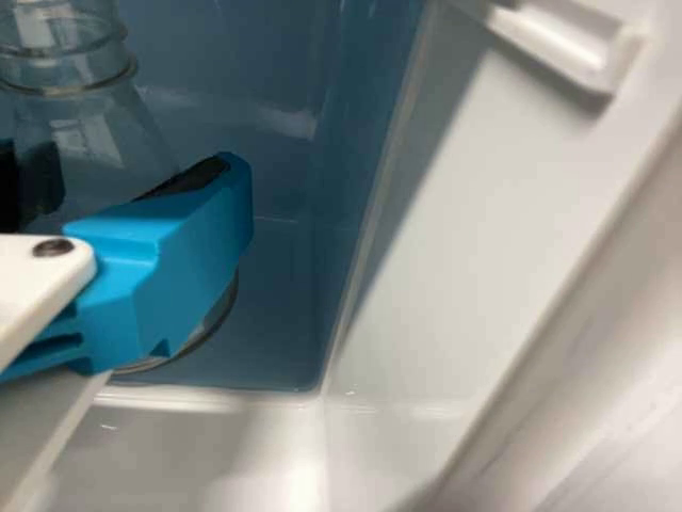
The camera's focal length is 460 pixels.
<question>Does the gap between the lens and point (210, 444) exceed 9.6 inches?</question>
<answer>no</answer>
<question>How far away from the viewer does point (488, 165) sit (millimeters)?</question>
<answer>77 millimeters</answer>
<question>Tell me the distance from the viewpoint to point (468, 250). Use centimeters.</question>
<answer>8.2 centimeters</answer>
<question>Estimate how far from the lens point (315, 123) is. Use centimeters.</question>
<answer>25.4 centimeters</answer>
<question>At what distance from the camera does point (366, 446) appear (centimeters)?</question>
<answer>12.9 centimeters</answer>
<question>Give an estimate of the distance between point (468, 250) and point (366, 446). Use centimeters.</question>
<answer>7.3 centimeters</answer>
